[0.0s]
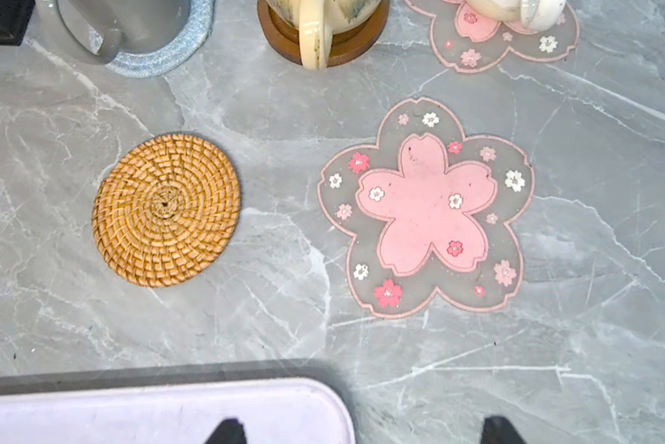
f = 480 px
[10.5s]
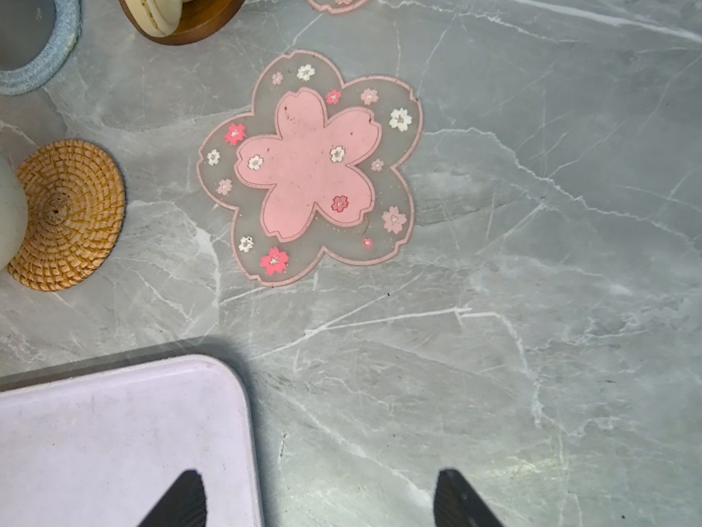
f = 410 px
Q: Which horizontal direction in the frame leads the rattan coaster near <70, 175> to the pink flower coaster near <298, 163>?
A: right
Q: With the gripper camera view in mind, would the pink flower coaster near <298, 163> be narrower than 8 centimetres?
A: no
